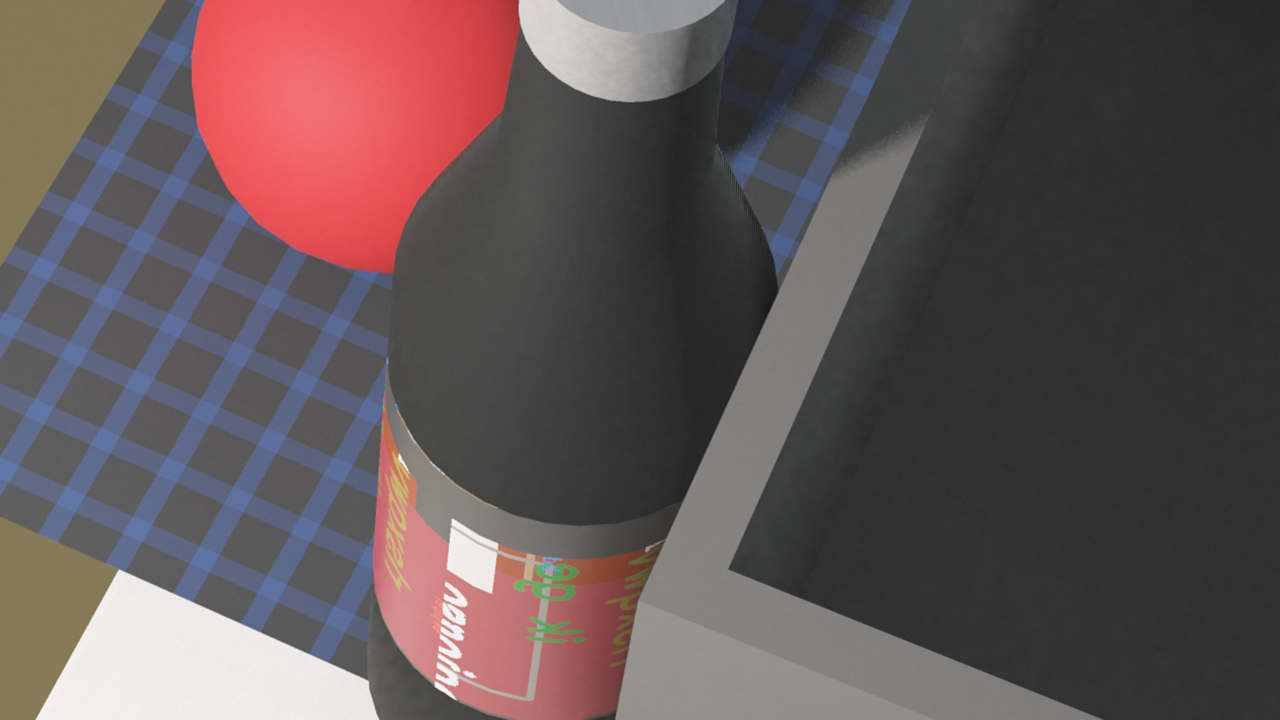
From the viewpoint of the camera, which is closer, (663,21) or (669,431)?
(663,21)

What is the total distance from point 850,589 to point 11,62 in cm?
108.7

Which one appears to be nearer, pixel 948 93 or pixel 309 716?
pixel 948 93

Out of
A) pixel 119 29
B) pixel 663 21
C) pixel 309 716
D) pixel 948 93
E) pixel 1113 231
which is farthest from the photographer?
pixel 119 29

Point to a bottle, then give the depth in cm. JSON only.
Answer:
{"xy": [558, 365], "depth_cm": 62.9}

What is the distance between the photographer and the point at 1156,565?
0.794 metres

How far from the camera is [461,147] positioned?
763 millimetres

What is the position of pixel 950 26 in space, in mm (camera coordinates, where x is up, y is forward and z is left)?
(51, 647, -47)

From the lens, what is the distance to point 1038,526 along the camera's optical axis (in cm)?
79.6

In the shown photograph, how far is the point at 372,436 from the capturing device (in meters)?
0.796

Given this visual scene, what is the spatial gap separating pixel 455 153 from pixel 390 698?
99 mm

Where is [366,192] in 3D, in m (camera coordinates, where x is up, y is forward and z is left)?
(0.030, 0.765, 0.049)

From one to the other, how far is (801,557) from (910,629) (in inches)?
1.91

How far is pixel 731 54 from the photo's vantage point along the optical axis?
845mm

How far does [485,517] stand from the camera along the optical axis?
0.665 meters

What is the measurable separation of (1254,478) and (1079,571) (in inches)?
1.60

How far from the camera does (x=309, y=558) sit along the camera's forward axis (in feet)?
2.566

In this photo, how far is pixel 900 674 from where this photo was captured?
59.3 centimetres
